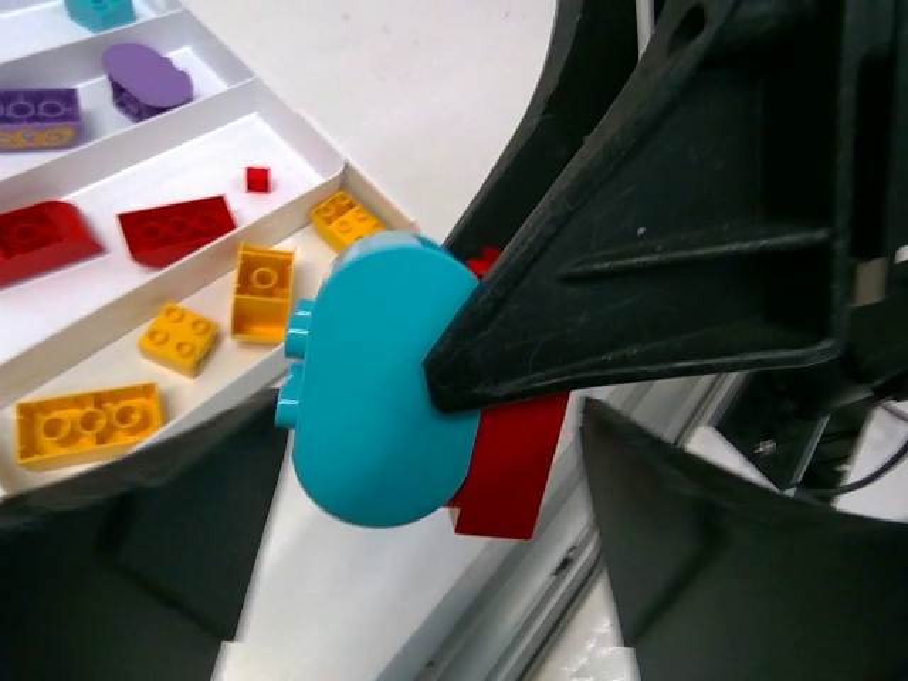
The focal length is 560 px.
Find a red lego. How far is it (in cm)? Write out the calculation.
Location: (46, 237)
Edges: (32, 206), (52, 268)
Size in the image = √((52 - 32)² + (268 - 206)²) = 65 px
True size ≈ 3.8 cm
Depth = focal length × true size / size in the image = 560 × 3.8 / 65 = 32.7 cm
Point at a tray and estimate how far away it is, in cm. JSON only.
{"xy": [77, 319], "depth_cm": 28.7}
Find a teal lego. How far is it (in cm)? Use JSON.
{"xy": [379, 457], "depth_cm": 11.7}
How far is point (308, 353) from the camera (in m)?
0.110
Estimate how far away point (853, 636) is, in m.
0.053
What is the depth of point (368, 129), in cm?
45.3
